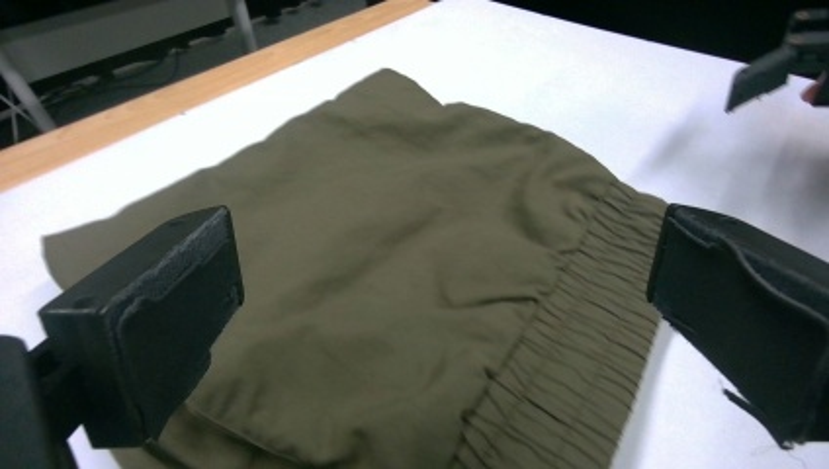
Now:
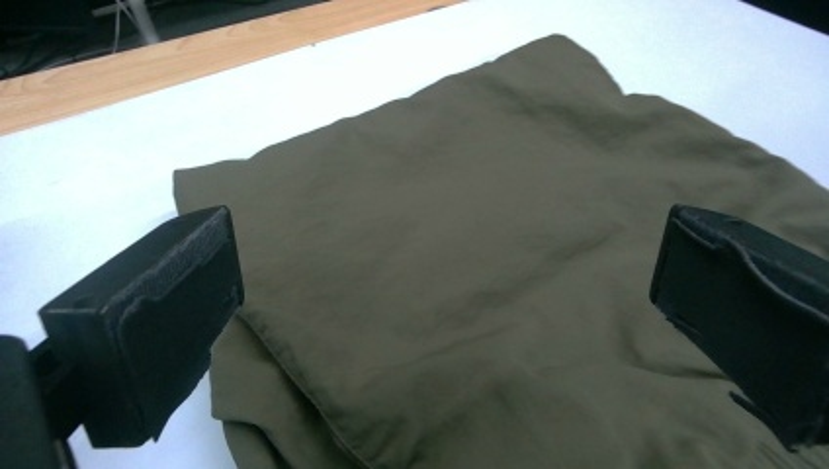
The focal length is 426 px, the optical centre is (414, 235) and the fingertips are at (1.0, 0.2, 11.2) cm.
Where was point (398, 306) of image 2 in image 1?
[249, 305]
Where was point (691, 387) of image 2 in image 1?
[480, 313]
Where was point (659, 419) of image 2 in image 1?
[454, 340]
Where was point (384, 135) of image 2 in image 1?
[238, 175]
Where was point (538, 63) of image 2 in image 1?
[368, 94]
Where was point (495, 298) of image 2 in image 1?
[334, 283]
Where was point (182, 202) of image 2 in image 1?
[51, 260]
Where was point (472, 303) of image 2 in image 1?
[313, 291]
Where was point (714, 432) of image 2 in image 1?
[491, 339]
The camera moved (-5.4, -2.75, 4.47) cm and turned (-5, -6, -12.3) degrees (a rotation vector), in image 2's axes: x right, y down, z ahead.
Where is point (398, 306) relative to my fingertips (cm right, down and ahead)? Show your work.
In image 1: (249, 305)
Lens distortion: small
Corrected for the turn = (249, 305) rotated by (5, 6, 12.3) degrees = (292, 235)
Parallax in x = 292 - 398 = -106 px
Pixels from centre = 292 - 414 = -122 px
Depth = (focal length · move right - pixels from centre · move ahead) / parallax = (426 · (-5.4) - (-122) · 4.47) / (-106) = (-2300.4 - (-545.34)) / (-106) = -1755.06 / (-106) = 16.6 cm
Right of the camera = (x - centre x) · depth / focal length = (398 - 414) · 16.6 / 426 = -0.6 cm
Down from the camera = (y - centre y) · depth / focal length = (306 - 235) · 16.6 / 426 = 2.8 cm
From the fingertips = (right, down, depth) - fingertips = (-0.6, 2.8, 16.6) - (1.0, 0.2, 11.2) = (-1.6, 2.6, 5.4) cm
Is that point where the fingertips would close? no
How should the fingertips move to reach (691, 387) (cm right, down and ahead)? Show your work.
In image 1: (480, 313)
Lens distortion: small
Corrected for the turn = (480, 313) rotated by (5, 6, 12.3) degrees = (511, 294)
Parallax in x = 511 - 691 = -180 px
Pixels from centre = 511 - 414 = 97 px
Depth = (focal length · move right - pixels from centre · move ahead) / parallax = (426 · (-5.4) - 97 · 4.47) / (-180) = (-2300.4 - 433.59) / (-180) = -2733.99 / (-180) = 15.2 cm
Right of the camera = (x - centre x) · depth / focal length = (691 - 414) · 15.2 / 426 = 9.9 cm
Down from the camera = (y - centre y) · depth / focal length = (387 - 235) · 15.2 / 426 = 5.4 cm
From the fingertips = (right, down, depth) - fingertips = (9.9, 5.4, 15.2) - (1.0, 0.2, 11.2) = (8.9, 5.2, 4.0) cm
Is that point where the fingertips would close? no
